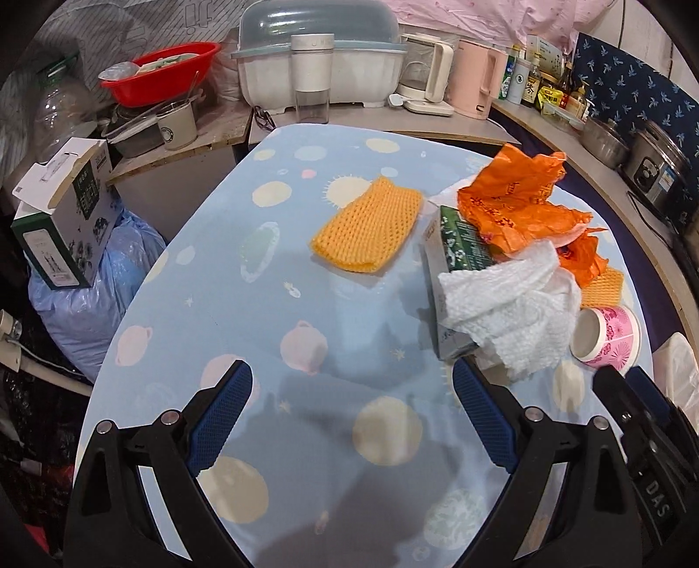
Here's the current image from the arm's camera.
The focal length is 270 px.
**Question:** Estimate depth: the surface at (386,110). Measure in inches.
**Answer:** It's about 22.4 inches away.

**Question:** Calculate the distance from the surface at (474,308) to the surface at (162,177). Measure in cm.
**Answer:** My estimate is 63.0 centimetres.

